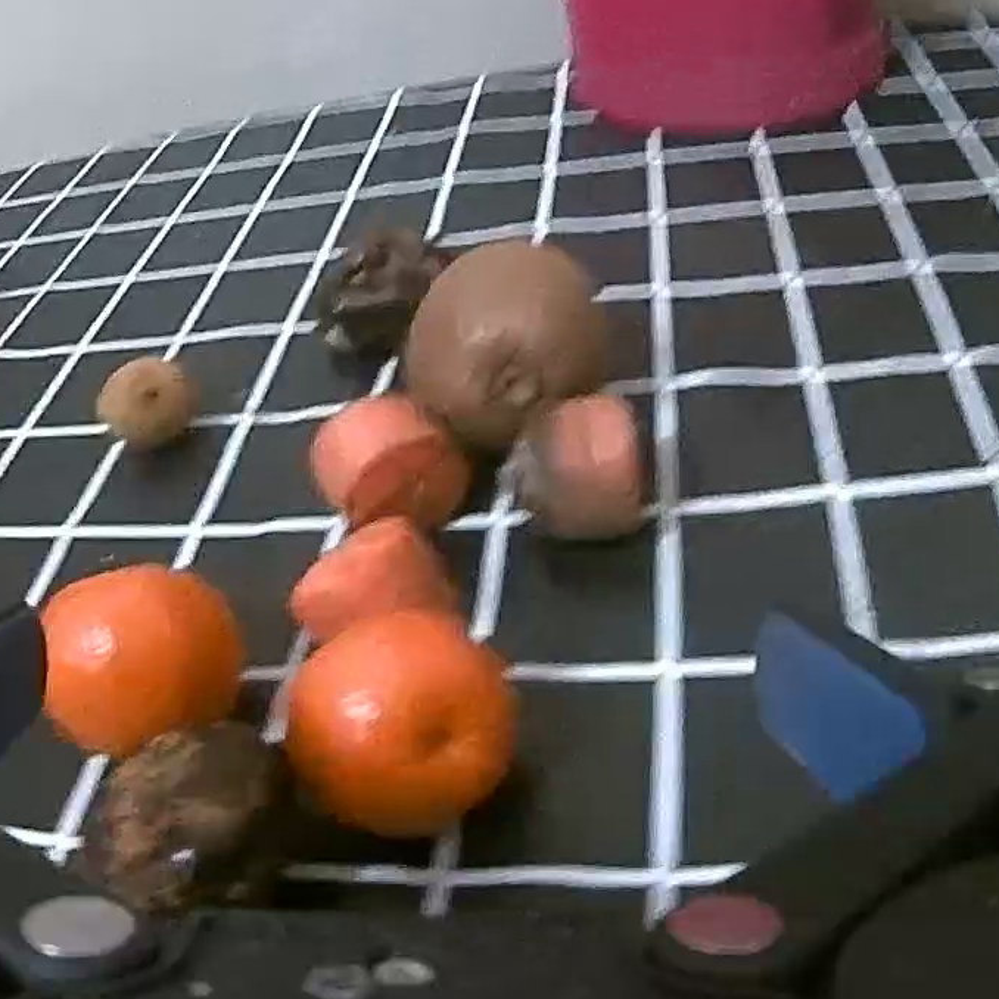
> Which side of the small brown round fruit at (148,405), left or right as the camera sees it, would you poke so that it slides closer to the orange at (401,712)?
left
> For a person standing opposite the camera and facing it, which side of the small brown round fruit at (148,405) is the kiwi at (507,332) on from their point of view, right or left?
left
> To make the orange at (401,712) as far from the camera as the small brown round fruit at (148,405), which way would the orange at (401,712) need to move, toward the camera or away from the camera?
away from the camera
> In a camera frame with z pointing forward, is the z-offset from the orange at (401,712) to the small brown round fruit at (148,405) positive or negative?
positive
